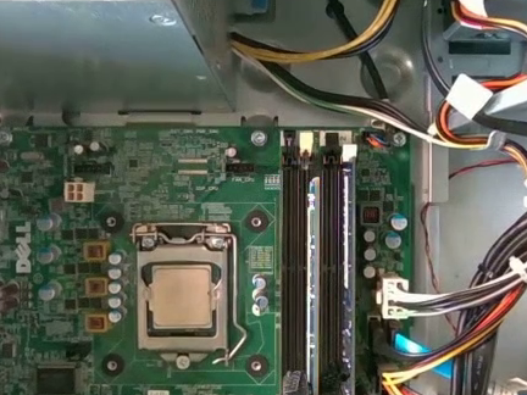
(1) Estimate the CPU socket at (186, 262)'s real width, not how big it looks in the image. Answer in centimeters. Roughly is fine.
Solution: 5
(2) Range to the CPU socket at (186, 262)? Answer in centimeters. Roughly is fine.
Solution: 25
